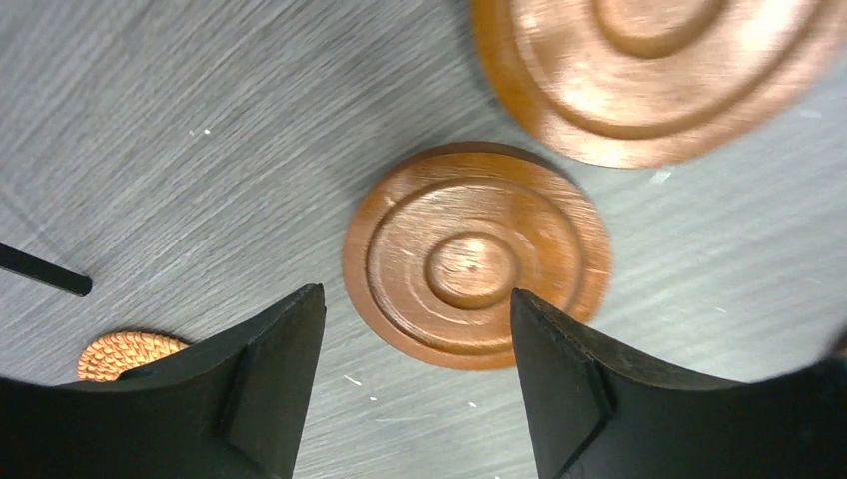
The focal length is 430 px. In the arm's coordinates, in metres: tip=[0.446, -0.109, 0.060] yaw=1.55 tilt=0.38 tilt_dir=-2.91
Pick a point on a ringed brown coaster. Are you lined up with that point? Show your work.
Ringed brown coaster: at (474, 227)
Going straight down, the gripper lands at: (424, 250)
Offset right in the picture ≈ 0.020 m
Offset up in the picture ≈ 0.011 m
Picture right, in the arm's axes = (cos(yaw), sin(yaw)) = (cos(1.55), sin(1.55)) = (0.021, 1.000)
Picture up, in the arm's axes = (-sin(yaw), cos(yaw)) = (-1.000, 0.021)
Move = offset right · picture right + offset up · picture up = 0.020 · (0.021, 1.000) + 0.011 · (-1.000, 0.021) = (-0.011, 0.020) m
New position = tip + move = (0.446, -0.109) + (-0.011, 0.020) = (0.435, -0.089) m
Distance to move = √((-0.011)² + 0.020²) = 0.023 m
Lined up (within 0.02 m)? 0.023 ≥ 0.02, so no
